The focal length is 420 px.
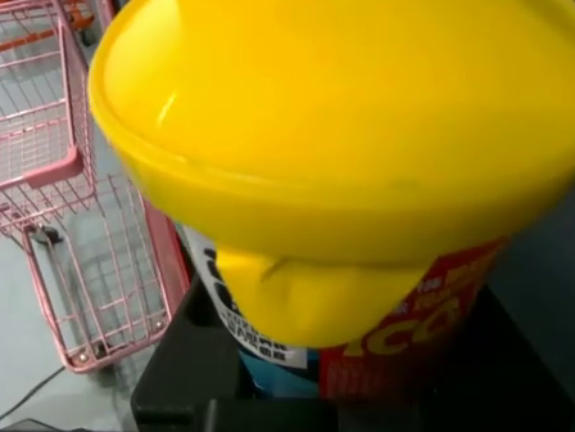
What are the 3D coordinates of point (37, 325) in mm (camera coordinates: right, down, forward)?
(-722, 319, 1244)

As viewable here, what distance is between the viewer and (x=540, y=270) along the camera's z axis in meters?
0.293

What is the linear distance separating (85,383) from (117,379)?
8.3 centimetres

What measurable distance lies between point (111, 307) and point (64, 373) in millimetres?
201

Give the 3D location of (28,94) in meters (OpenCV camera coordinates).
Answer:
(-1.199, -0.564, 1.993)

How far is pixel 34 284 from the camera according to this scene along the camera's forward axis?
1.329 metres

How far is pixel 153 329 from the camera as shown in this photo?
116.0cm

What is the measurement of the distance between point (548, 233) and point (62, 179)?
0.618 metres

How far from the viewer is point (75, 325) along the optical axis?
122.0cm

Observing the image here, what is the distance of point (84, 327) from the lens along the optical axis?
120.7 centimetres

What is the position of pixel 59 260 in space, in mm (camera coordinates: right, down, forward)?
(-724, 141, 1366)

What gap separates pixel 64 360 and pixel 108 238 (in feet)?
1.355

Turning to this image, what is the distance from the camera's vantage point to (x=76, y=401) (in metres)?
1.088

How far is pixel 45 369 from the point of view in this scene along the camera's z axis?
1156mm

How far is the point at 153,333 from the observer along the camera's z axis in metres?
1.143

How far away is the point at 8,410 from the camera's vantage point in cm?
109.4
